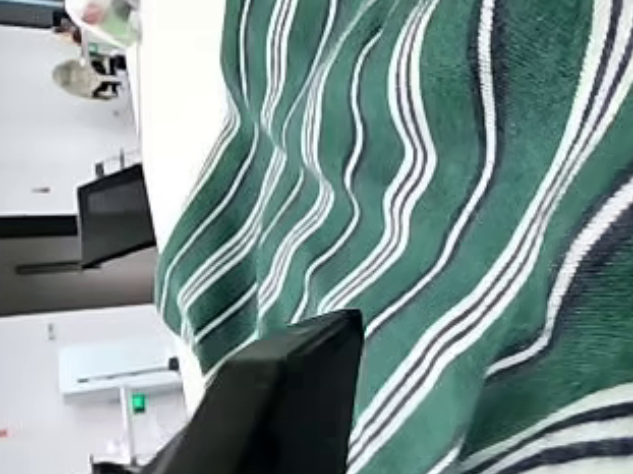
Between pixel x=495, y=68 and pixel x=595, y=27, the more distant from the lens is pixel x=495, y=68.
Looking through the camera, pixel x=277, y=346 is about 8cm away.
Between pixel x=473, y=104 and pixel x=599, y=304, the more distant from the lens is pixel x=473, y=104.
